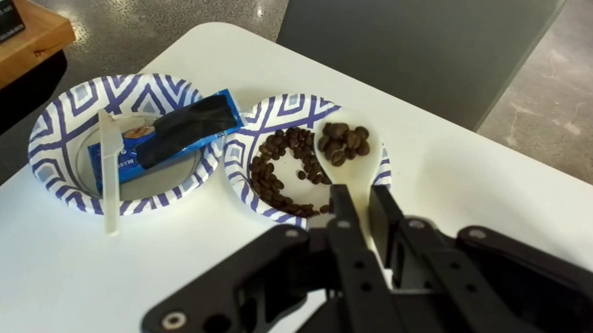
**Question:** Where in the image do you see a white utensil, and how far from the camera (in millimetres)?
**Answer:** x=111, y=183, 269mm

**Question:** Where in the image can you see a blue packet?
**Answer:** x=189, y=128

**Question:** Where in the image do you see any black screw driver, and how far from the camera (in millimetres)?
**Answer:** not in this picture

**Question:** The point at x=407, y=127 — depth in millimetres? A rough figure will do.
**Answer:** 411

**Question:** What distance is there between the patterned bowl seen at x=240, y=165 and the point at x=453, y=43 in millimetres? A rough figure will do.
**Answer:** 455

